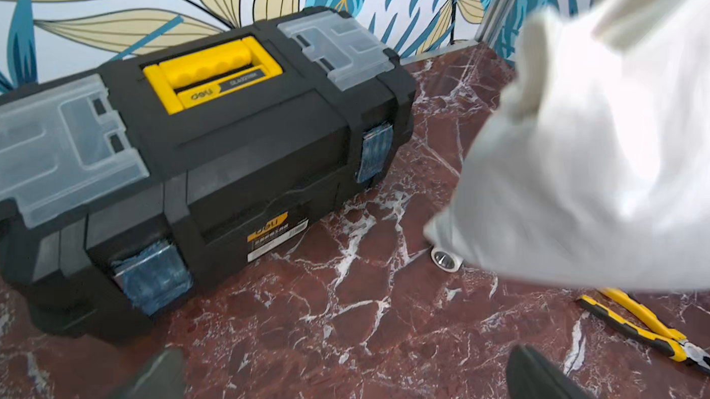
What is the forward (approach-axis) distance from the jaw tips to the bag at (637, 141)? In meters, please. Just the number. 0.047
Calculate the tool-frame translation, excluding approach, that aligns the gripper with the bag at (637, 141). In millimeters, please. right: 101, up: 43
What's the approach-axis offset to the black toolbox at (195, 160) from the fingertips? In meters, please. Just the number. 0.190
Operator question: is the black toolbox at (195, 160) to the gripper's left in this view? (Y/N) Y
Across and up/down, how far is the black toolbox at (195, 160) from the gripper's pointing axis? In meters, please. left: 0.123, down: 0.033
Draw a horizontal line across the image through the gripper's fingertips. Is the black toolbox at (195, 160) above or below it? above
